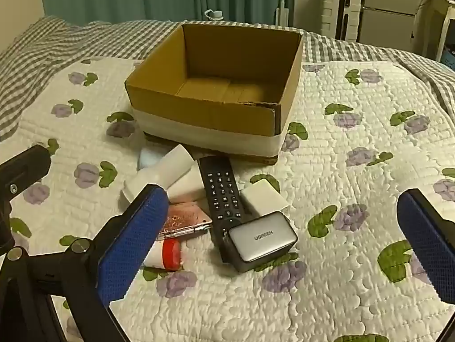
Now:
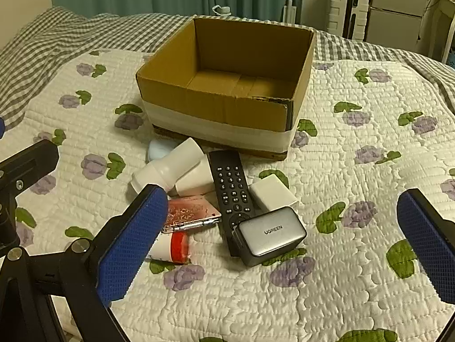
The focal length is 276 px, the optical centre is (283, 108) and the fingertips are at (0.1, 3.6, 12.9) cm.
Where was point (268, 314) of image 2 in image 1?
[259, 319]
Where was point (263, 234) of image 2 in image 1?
[253, 240]
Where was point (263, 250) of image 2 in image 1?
[253, 256]
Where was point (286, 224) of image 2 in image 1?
[276, 229]
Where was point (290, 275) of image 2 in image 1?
[282, 281]
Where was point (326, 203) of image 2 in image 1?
[317, 206]
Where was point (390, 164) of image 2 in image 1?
[382, 165]
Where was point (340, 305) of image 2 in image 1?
[331, 310]
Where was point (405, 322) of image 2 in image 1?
[397, 328]
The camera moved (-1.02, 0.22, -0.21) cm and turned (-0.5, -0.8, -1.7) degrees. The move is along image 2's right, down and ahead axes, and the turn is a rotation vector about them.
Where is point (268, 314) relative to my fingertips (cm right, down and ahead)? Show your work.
In image 1: (259, 319)
Lens distortion: too large to triangulate
Estimated depth ≈ 19.4 cm
Right of the camera ≈ -1.4 cm
Down from the camera ≈ 18.2 cm
Offset = (right, down, depth) − fingertips = (-1.4, 18.2, 19.4) − (0.1, 3.6, 12.9) = (-1.5, 14.6, 6.5) cm
Between the fingers? no
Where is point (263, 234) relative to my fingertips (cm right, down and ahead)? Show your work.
In image 1: (253, 240)
Lens distortion: too large to triangulate
Estimated depth ≈ 25.3 cm
Right of the camera ≈ -2.1 cm
Down from the camera ≈ 12.6 cm
Offset = (right, down, depth) − fingertips = (-2.1, 12.6, 25.3) − (0.1, 3.6, 12.9) = (-2.2, 9.0, 12.4) cm
Between the fingers? no
